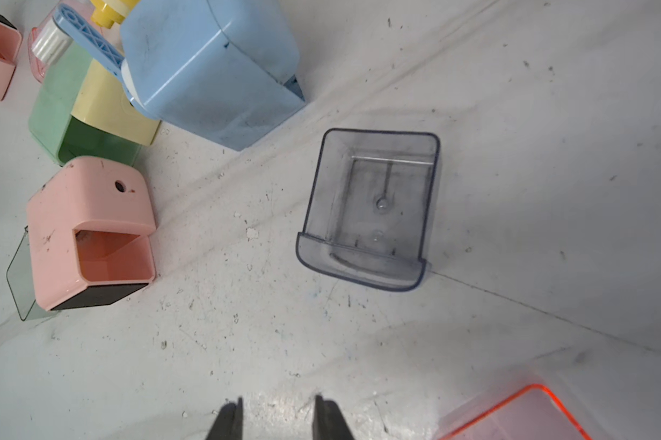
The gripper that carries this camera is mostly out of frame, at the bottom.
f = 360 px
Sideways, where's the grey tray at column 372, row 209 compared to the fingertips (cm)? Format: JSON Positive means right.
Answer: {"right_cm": 4.6}
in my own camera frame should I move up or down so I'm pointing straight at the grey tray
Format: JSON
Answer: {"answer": "up"}
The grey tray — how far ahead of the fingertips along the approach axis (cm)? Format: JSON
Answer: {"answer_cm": 10.0}
